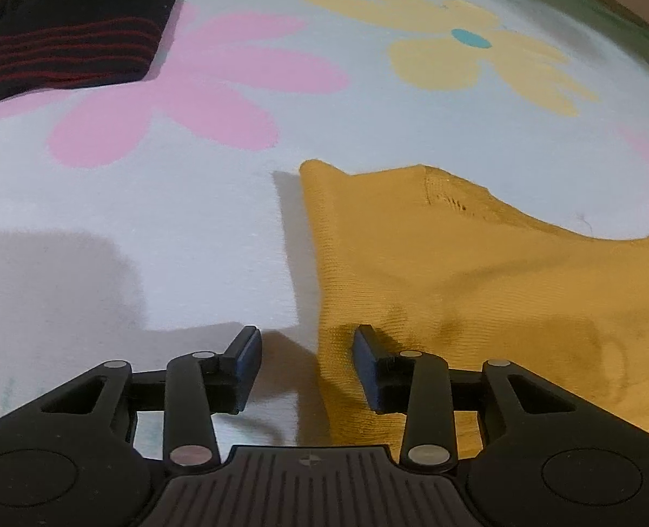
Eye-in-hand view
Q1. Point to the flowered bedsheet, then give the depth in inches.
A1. (x=150, y=219), 7.0 inches

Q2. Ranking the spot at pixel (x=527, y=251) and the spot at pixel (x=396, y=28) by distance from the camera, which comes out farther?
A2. The spot at pixel (x=396, y=28)

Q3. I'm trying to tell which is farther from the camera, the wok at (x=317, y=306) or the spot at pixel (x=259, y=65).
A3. Not found

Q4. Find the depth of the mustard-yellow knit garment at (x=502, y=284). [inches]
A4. 7.1 inches

